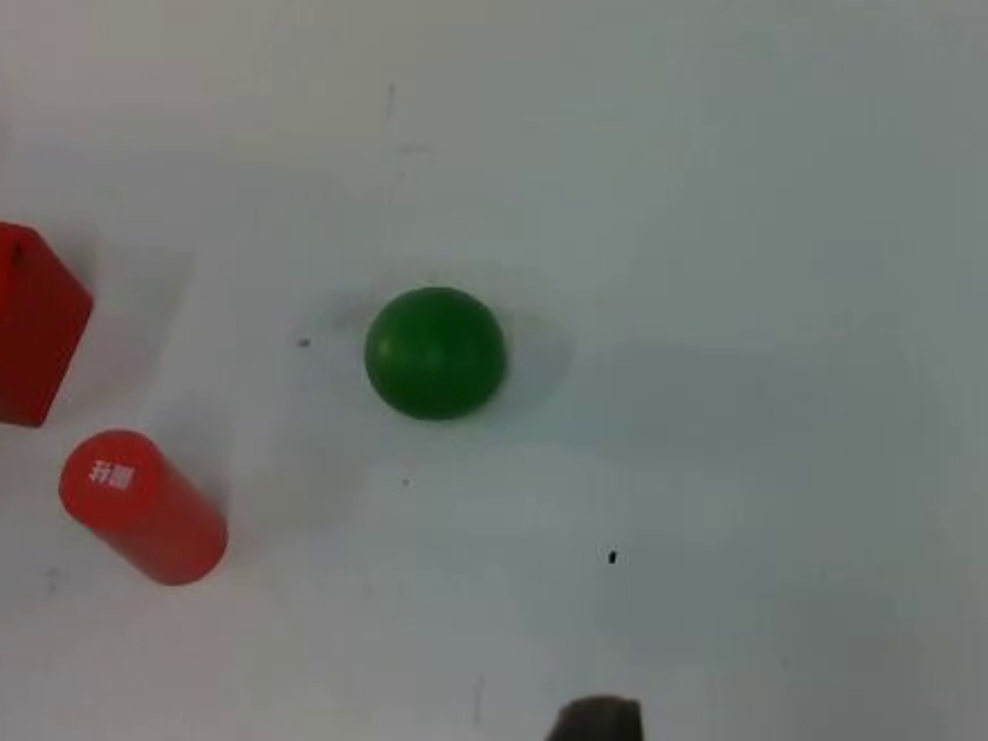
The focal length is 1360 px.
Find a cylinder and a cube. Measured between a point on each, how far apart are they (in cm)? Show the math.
Cylinder: at (140, 506), depth: about 38.5 cm
Cube: at (30, 322), depth: about 44.3 cm
Offset across the image: about 8.1 cm
Depth offset = 44.3 - 38.5 = 5.8 cm
Total distance = sqrt(offset across the image^2 + depth offset^2) = sqrt(8.1^2 + 5.8^2) = 10.0 cm
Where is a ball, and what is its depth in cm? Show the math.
Location: (436, 351)
Opposite edges: (364, 354), (508, 354)
Size in the image = 508 - 364 = 144 px
Real size: about 4.5 cm
Depth = focal length * real size / size in the image = 1360 * 4.5 / 144 = 42.5 cm
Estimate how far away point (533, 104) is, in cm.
51.8
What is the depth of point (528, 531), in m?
0.446
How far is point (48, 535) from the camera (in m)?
0.446
